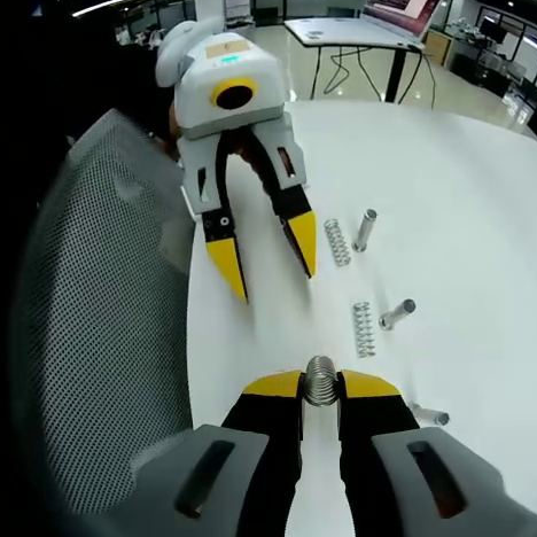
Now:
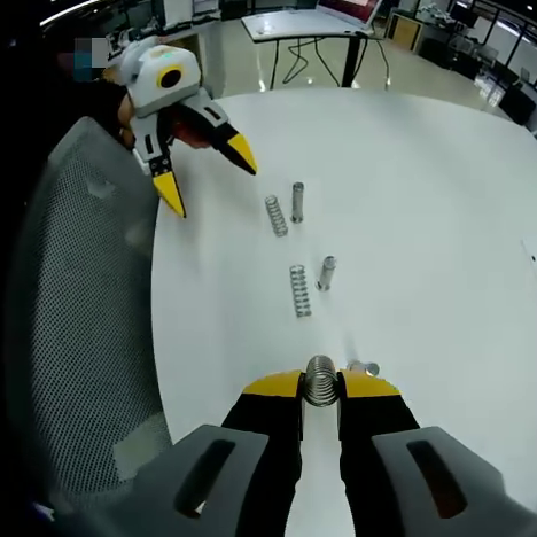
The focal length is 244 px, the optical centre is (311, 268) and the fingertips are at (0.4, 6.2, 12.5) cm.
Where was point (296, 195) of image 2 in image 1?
[366, 224]
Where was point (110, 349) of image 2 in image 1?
[137, 359]
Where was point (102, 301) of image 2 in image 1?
[128, 310]
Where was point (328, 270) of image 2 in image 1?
[404, 313]
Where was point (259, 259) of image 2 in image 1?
[318, 290]
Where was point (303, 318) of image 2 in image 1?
[365, 359]
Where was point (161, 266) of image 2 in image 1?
[200, 285]
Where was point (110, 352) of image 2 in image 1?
[137, 363]
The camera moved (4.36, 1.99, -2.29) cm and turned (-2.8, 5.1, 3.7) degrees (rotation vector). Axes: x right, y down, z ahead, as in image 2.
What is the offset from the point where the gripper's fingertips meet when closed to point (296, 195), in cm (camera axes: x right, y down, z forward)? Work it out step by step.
Same point in image 1: (366, 224)
Lens distortion: small
Corrected for the turn = (366, 224) rotated by (2.8, -5.1, -3.7) degrees = (341, 210)
Parallax in x = 341 − 296 = 45 px
Pixels from centre = 341 − 311 = 30 px
Depth = (focal length × move right − pixels from centre × move ahead) ÷ parallax = (244 × 4.36 − 30 × (-2.29)) ÷ 45 = (1063.84 − (-68.7)) ÷ 45 = 1132.54 ÷ 45 = 25.2 cm
Right of the camera ≈ -1.5 cm
Down from the camera ≈ -7.8 cm
From the fingertips = (right, down, depth) − fingertips = (-1.5, -7.8, 25.2) − (0.4, 6.2, 12.5) = (-1.9, -14.0, 12.7) cm
Between the fingers? no
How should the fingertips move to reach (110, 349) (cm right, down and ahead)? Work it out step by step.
Same point in image 1: (137, 359)
Lens distortion: too large to triangulate
Estimated depth ≈ 18.8 cm
Right of the camera ≈ -21.9 cm
Down from the camera ≈ 8.8 cm
From the fingertips = (right, down, depth) − fingertips = (-21.9, 8.8, 18.8) − (0.4, 6.2, 12.5) = (-22.3, 2.6, 6.3) cm
Between the fingers? no
